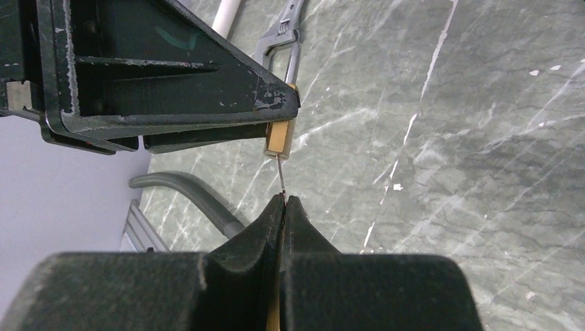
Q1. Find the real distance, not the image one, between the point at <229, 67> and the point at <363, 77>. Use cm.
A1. Roughly 19.3 centimeters

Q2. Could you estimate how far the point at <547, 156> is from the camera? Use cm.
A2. Roughly 18.8 centimeters

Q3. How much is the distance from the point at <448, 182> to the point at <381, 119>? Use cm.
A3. Roughly 7.9 centimeters

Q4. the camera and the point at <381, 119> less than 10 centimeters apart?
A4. Nope

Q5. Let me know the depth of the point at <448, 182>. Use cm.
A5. Roughly 22.6 centimeters

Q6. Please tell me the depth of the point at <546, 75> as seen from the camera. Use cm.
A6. Roughly 19.2 centimeters

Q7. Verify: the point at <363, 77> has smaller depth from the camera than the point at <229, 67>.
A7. Nope

